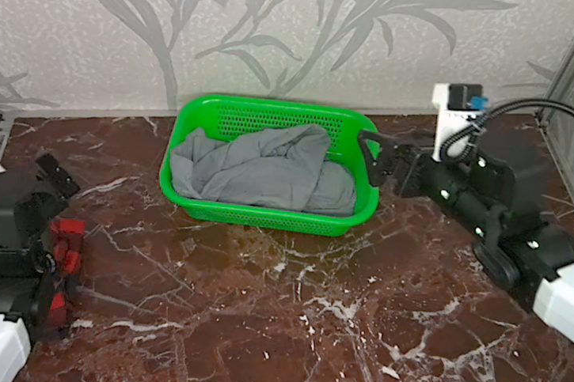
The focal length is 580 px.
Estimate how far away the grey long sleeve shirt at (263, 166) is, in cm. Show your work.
Edge pixels: (263, 126), (263, 207)
True size ~ 15.3 cm
Size in pixels = 207 - 126 = 81 px
Distance from the camera = focal length * true size / size in pixels = 580 * 15.3 / 81 = 109.6 cm
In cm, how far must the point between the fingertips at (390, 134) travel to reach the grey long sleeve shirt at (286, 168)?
33.7
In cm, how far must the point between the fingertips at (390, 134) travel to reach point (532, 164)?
23.2
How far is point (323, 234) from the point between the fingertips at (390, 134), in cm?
31.1
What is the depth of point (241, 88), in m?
1.252
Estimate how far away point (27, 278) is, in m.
0.596
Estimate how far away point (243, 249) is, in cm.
103.7
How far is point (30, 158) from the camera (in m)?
1.178
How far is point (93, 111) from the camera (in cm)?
128.8
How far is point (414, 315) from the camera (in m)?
0.957
